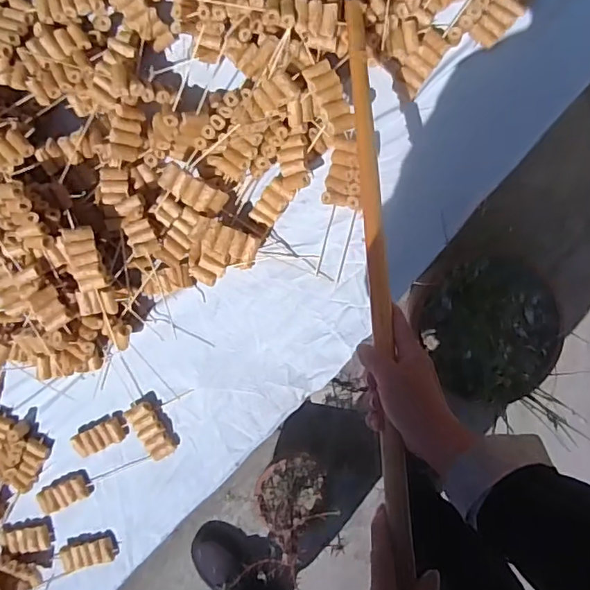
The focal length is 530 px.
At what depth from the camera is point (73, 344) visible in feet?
2.722

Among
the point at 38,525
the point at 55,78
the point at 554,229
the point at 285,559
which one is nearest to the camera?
the point at 55,78

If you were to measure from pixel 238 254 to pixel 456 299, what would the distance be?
391 millimetres

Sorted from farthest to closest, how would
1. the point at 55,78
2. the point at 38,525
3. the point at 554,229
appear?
the point at 554,229, the point at 38,525, the point at 55,78

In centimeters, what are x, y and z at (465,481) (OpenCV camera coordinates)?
(13.6, 14.9, 41.8)

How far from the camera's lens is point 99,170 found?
31.13 inches

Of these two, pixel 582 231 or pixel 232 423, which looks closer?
pixel 232 423

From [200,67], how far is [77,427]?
2.061 feet

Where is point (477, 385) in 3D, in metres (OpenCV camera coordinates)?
(0.322, 0.160, 0.919)

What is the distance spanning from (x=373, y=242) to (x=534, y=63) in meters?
0.421

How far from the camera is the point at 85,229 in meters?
0.750

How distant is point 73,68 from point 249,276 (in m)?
0.394

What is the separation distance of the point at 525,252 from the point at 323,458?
59.2 cm

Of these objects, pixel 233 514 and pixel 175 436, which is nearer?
pixel 175 436

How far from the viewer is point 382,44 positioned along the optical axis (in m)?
0.712

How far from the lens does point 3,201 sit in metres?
0.752

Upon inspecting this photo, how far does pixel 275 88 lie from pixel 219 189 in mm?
183

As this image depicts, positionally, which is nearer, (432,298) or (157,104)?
(157,104)

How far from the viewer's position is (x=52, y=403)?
2.975 ft

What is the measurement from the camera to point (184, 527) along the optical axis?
43.95 inches

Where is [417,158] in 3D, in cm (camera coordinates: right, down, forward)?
(18.3, -20.4, 76.9)

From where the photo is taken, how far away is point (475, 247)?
3.460 feet

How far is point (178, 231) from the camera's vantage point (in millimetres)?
804
